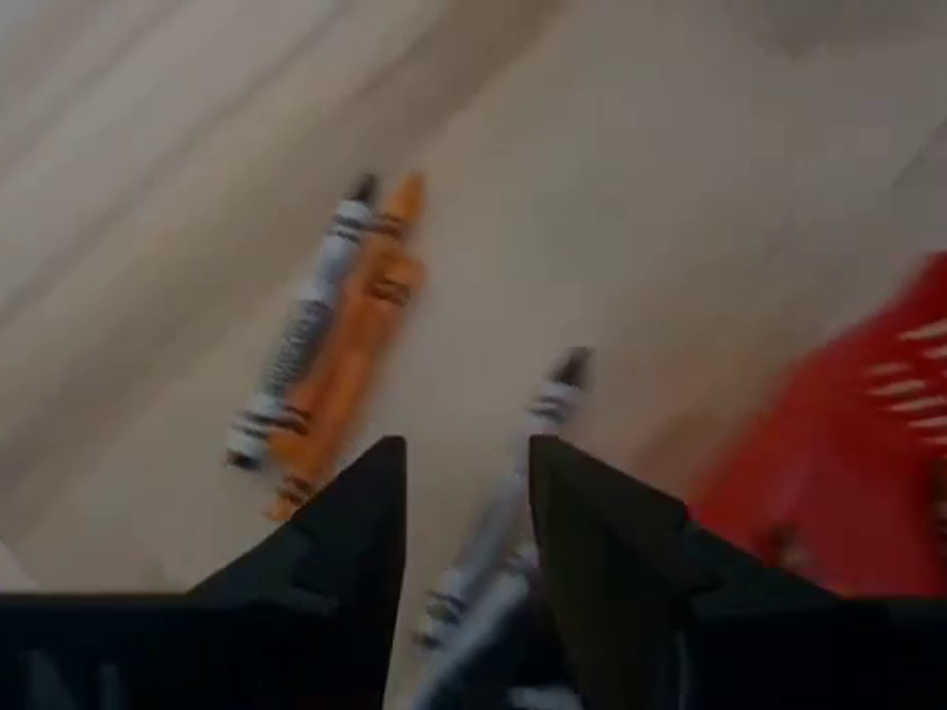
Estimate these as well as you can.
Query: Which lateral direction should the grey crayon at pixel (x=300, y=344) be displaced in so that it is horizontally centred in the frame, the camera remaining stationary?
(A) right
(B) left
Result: A
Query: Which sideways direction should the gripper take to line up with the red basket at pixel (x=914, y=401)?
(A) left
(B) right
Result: B
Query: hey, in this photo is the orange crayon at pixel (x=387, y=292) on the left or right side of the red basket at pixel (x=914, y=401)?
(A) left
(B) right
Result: A
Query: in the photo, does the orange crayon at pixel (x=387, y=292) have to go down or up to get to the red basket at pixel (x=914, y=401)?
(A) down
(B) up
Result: A
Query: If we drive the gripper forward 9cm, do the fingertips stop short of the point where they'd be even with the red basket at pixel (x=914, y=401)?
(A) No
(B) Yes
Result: A
